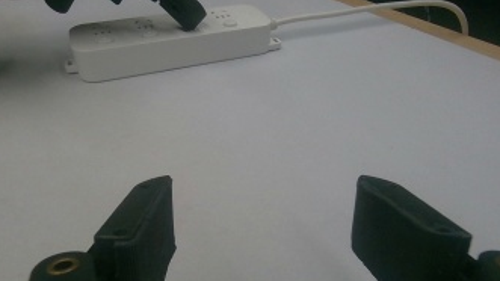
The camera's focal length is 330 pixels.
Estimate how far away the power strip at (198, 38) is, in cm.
32.2
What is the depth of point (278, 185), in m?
0.221
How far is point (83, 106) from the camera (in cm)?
28.2
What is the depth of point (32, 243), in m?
0.186
